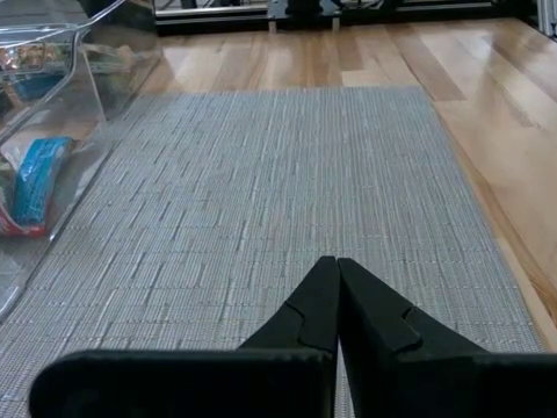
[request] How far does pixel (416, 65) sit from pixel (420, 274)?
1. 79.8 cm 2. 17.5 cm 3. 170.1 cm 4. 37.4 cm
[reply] 4. 37.4 cm
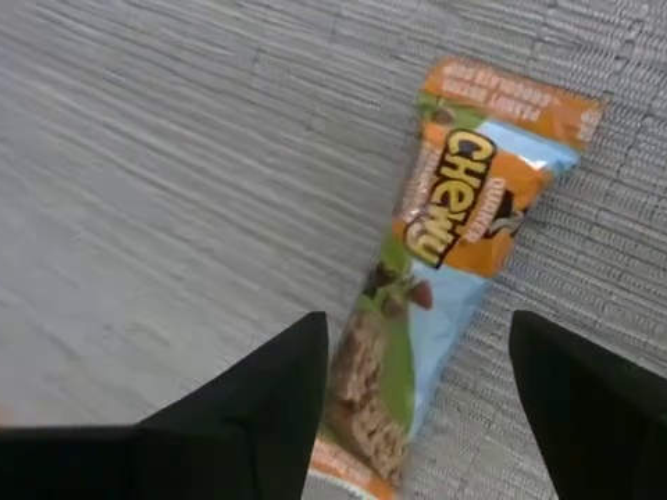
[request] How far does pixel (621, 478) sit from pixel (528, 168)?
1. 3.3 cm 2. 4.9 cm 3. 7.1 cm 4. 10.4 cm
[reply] 3. 7.1 cm
